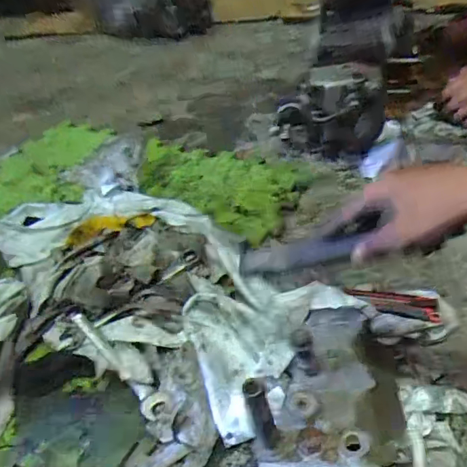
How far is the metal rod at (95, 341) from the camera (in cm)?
58.8
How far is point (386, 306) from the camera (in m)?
0.583
